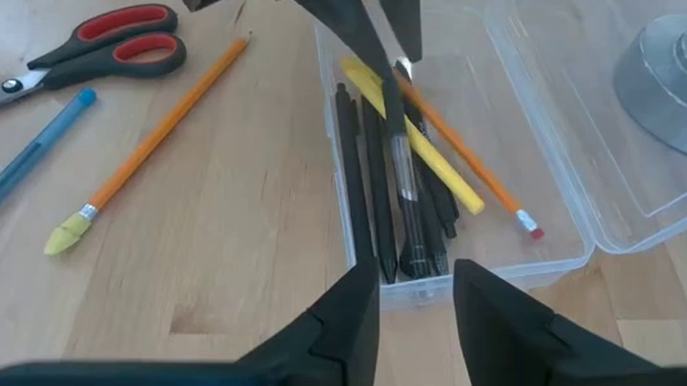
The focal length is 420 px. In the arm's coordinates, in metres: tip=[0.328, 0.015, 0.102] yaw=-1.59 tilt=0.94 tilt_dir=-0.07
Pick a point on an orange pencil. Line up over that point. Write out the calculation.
Orange pencil: pixel (69, 231)
Going straight down, the gripper lands at: (388, 379)
Error right in the picture ≈ -0.170 m
Error up in the picture ≈ 0.067 m
Picture right, in the arm's axes = (cos(yaw), sin(yaw)) = (cos(-1.59), sin(-1.59)) = (-0.019, -1.000)
Picture up, in the arm's axes = (-sin(yaw), cos(yaw)) = (1.000, -0.019)
Move = error right · picture right + error up · picture up = -0.170 · (-0.019, -1.000) + 0.067 · (1.000, -0.019) = (0.070, 0.169) m
Target = tip + move = (0.328, 0.015) + (0.070, 0.169) = (0.398, 0.184) m
Length of the move = √(0.070² + 0.169²) = 0.183 m
Already lined up (within 0.02 m)? 0.183 ≥ 0.02, so no
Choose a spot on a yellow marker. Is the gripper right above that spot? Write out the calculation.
Yellow marker: pixel (471, 201)
Going straight down, the gripper lands at: (388, 379)
Error right in the picture ≈ 0.047 m
Error up in the picture ≈ 0.094 m
Picture right, in the arm's axes = (cos(yaw), sin(yaw)) = (cos(-1.59), sin(-1.59)) = (-0.019, -1.000)
Picture up, in the arm's axes = (-sin(yaw), cos(yaw)) = (1.000, -0.019)
Move = error right · picture right + error up · picture up = 0.047 · (-0.019, -1.000) + 0.094 · (1.000, -0.019) = (0.093, -0.049) m
Target = tip + move = (0.328, 0.015) + (0.093, -0.049) = (0.421, -0.034) m
Length of the move = √(0.093² + (-0.049)²) = 0.105 m
Lined up (within 0.02 m)? 0.105 ≥ 0.02, so no
